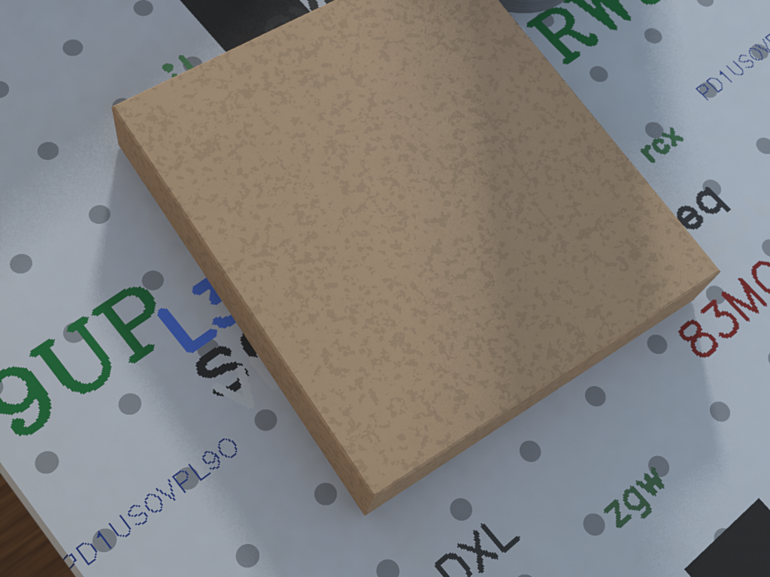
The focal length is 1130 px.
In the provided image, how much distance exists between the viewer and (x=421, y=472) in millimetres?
381

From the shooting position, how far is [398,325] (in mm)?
386

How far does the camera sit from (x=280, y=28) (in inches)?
16.84

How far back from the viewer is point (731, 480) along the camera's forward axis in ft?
1.342

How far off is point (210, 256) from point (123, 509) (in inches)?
3.56

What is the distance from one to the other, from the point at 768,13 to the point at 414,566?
0.291m

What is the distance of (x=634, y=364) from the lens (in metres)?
0.422

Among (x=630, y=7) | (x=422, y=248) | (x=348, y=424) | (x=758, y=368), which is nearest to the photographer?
(x=348, y=424)

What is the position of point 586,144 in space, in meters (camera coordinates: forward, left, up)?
(0.424, -0.076, 0.054)

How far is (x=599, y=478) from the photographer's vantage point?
0.403 m

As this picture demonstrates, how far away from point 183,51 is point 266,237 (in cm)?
10.5

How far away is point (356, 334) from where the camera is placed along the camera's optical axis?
0.383 meters

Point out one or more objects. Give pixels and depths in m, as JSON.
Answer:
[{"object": "box", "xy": [408, 224], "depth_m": 0.402}]

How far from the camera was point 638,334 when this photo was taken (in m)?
0.423

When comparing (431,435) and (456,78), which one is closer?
(431,435)

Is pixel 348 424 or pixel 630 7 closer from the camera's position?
pixel 348 424

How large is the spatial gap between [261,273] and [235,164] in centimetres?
4.3

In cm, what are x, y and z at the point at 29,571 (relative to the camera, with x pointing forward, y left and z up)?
(94.0, 29.6, -23.6)
